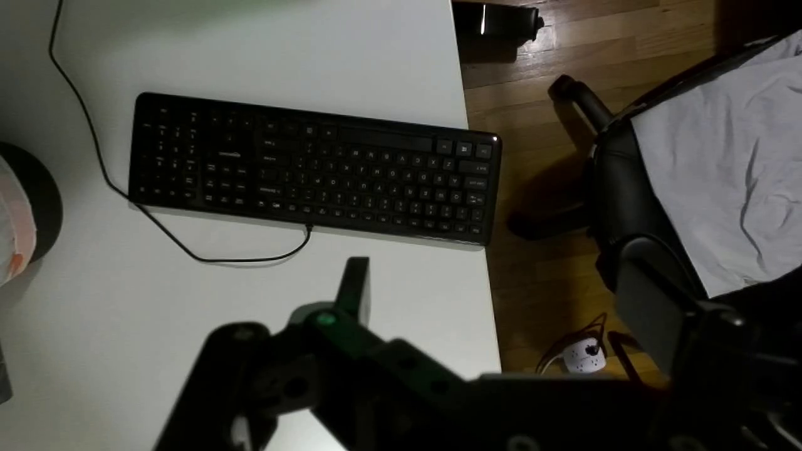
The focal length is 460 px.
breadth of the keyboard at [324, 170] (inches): 5.2
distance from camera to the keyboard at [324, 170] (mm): 549
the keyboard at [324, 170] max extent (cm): 43.9
